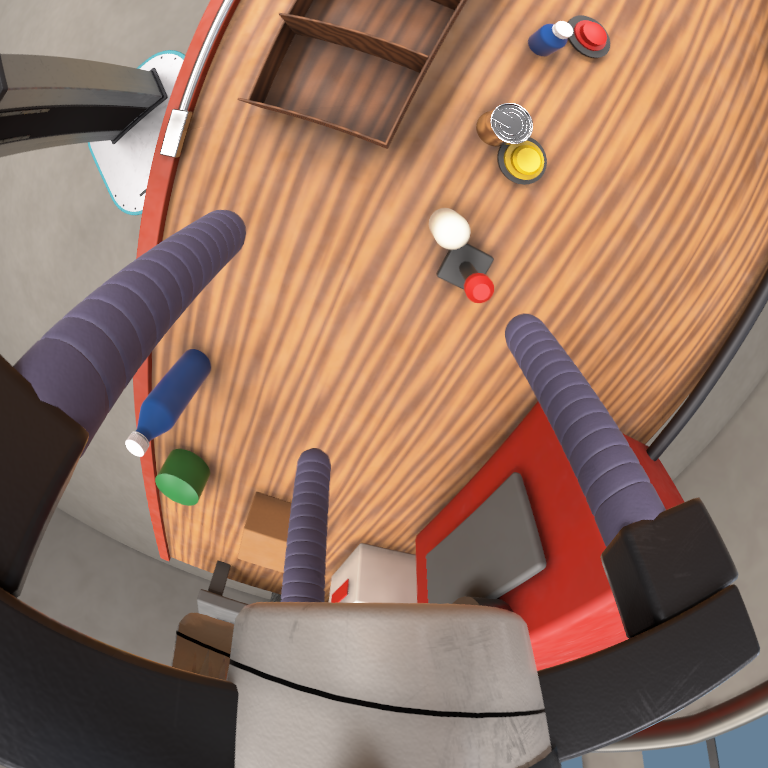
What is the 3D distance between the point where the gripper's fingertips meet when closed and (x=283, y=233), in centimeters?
38.7

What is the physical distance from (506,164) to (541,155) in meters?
0.051

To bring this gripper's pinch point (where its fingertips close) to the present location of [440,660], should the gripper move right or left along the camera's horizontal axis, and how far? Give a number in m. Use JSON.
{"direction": "right", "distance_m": 0.018}

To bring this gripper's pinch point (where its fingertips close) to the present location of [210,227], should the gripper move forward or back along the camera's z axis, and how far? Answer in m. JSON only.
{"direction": "back", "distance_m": 0.059}

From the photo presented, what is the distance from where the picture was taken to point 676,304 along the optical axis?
474mm

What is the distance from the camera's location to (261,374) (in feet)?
1.922

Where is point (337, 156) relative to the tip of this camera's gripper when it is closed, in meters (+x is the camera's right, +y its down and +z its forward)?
(-0.048, -0.277, 0.249)

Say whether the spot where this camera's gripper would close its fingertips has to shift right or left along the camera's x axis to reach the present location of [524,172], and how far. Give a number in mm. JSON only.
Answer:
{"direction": "right", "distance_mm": 186}

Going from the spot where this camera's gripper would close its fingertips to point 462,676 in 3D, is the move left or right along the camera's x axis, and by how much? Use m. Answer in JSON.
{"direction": "right", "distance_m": 0.020}

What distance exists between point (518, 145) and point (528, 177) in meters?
0.045

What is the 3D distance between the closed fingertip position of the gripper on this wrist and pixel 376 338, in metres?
0.406

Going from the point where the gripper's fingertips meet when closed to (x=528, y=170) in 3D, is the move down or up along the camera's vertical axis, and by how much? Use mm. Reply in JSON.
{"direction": "up", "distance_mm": 251}

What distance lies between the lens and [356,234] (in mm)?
450

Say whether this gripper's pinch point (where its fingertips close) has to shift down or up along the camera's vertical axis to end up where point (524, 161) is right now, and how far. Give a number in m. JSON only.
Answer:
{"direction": "up", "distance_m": 0.260}

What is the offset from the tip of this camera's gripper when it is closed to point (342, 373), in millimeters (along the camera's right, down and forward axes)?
(-57, -3, 441)

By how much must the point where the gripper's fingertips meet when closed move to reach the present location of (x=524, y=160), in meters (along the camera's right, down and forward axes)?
(0.184, -0.261, 0.214)

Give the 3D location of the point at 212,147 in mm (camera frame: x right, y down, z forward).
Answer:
(-235, -324, 372)

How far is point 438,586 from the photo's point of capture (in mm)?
606

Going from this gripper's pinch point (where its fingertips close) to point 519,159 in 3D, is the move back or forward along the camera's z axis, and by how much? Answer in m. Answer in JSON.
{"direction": "forward", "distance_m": 0.214}

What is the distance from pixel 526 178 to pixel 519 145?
4.5cm
